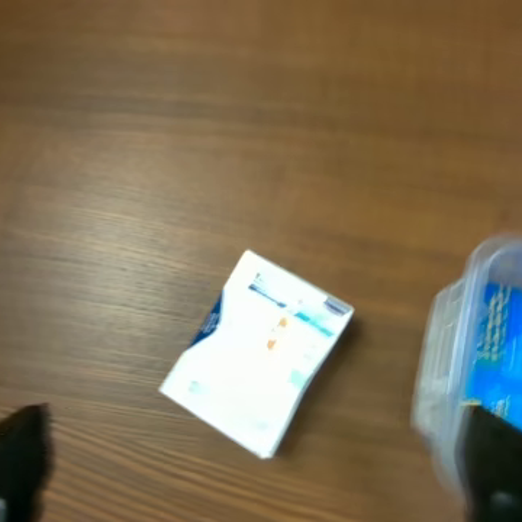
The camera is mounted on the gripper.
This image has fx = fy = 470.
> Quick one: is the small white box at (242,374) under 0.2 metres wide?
Yes.
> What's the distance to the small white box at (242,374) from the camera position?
Looks like 0.295 metres.
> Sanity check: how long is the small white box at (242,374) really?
Looks like 0.108 metres.
